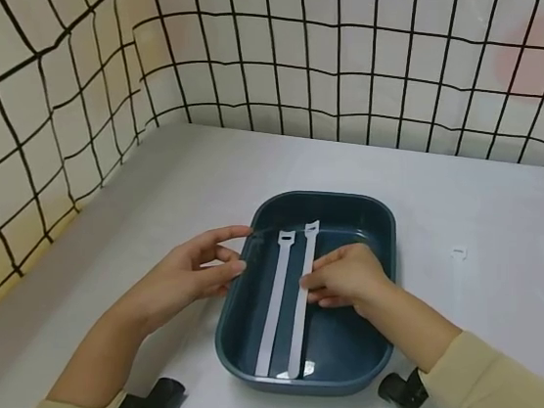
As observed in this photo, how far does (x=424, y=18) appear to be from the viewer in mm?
584

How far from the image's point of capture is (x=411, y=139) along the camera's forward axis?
75.7cm

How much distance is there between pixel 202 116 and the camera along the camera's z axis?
822mm

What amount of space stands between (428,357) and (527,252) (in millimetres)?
238

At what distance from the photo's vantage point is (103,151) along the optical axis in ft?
2.20

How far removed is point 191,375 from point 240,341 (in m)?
0.05

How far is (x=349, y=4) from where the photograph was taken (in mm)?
600

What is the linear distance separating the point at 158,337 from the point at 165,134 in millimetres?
409

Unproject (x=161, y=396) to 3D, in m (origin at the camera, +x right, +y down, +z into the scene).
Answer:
(-0.091, 0.184, 0.471)

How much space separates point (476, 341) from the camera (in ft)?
1.20

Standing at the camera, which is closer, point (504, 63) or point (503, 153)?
point (504, 63)

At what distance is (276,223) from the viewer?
1.965 feet

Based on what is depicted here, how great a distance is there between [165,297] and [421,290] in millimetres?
276

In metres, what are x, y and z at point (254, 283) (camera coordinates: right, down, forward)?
(-0.016, 0.096, 0.558)

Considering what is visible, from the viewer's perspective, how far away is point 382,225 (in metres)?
0.54

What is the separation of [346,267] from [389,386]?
12.2cm

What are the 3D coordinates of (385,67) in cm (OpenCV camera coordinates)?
(16.6, -22.5, 66.8)

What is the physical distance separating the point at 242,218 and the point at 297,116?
0.24 metres

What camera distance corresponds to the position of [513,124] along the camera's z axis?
667 mm
